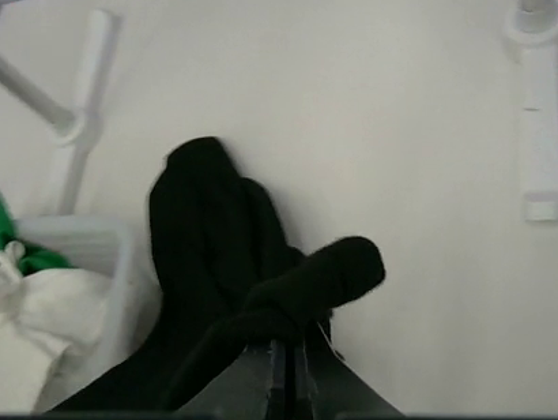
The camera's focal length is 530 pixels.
sensor-to-point at (460, 377) distance: 15.1 in
sensor-to-point at (233, 282) distance: 18.3 in
sensor-to-point at (8, 25) distance: 34.9 in
sensor-to-point at (274, 220) distance: 19.0 in
sensor-to-point at (83, 134) distance: 25.9 in
sensor-to-point at (53, 126) distance: 25.8 in
